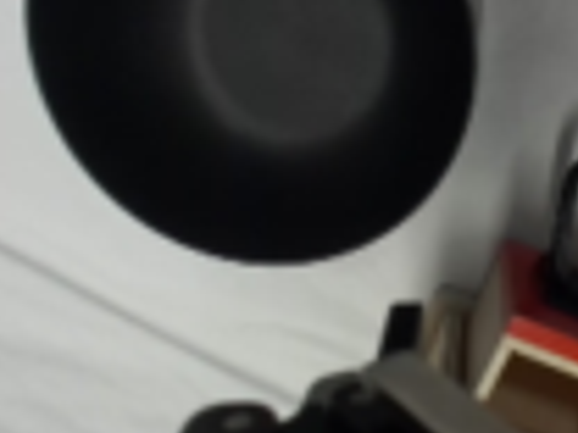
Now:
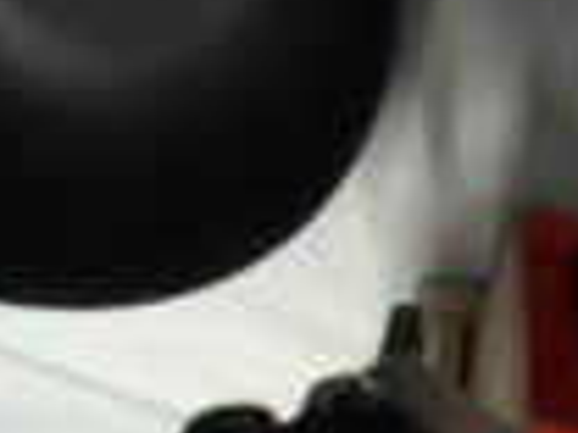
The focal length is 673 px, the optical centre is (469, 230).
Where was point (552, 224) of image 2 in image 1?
[522, 250]
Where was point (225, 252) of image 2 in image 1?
[349, 240]
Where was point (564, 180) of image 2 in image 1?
[530, 227]
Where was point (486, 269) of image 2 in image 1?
[478, 283]
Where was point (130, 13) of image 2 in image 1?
[295, 114]
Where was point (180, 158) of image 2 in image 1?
[314, 194]
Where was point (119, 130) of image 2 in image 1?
[277, 177]
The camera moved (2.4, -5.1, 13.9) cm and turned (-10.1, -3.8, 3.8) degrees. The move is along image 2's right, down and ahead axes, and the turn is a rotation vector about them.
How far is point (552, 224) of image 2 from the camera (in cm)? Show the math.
In image 1: (522, 250)
Lens distortion: small
Corrected for the turn = (522, 250) rotated by (10.1, 3.8, -3.8) degrees = (565, 125)
Disparity in y = 125 - 224 = -99 px
Pixels from centre = 125 - 230 = -105 px
Depth = (focal length * move down - pixels from centre * move ahead) / disparity = (673 * (-5.1) - (-105) * 13.9) / (-99) = (-3432.3 - (-1459.5)) / (-99) = -1972.8 / (-99) = 19.9 cm
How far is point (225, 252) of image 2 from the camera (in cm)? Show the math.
In image 1: (349, 240)
Lens distortion: small
Corrected for the turn = (349, 240) rotated by (10.1, 3.8, -3.8) degrees = (390, 127)
Disparity in x = 390 - 225 = 165 px
Pixels from centre = 390 - 469 = -79 px
Depth = (focal length * move right - pixels from centre * move ahead) / disparity = (673 * 2.4 - (-79) * 13.9) / 165 = (1615.2 - (-1098.1)) / 165 = 2713.3 / 165 = 16.4 cm
